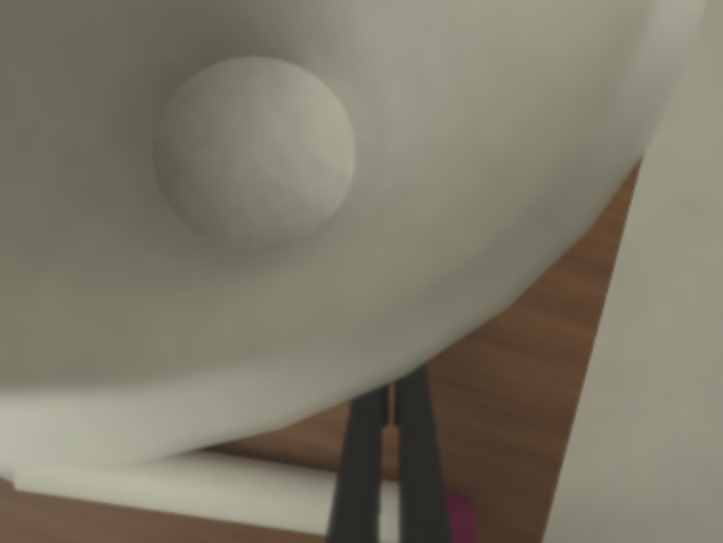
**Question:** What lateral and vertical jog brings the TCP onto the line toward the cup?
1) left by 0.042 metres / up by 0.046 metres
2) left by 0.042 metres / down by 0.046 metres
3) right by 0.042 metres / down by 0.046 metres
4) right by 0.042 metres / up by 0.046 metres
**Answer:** 1

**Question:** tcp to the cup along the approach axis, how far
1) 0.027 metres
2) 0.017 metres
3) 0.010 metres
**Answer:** 1

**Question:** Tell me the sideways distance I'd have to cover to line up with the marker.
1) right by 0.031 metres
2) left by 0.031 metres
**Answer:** 2

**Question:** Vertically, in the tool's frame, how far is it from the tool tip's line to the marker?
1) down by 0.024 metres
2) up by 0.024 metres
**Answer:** 1

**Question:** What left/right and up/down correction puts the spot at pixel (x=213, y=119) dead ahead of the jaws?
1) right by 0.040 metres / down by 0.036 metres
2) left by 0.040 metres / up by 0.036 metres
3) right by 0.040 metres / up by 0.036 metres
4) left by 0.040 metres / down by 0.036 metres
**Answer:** 2

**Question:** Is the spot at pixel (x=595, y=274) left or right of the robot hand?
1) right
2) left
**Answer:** 1

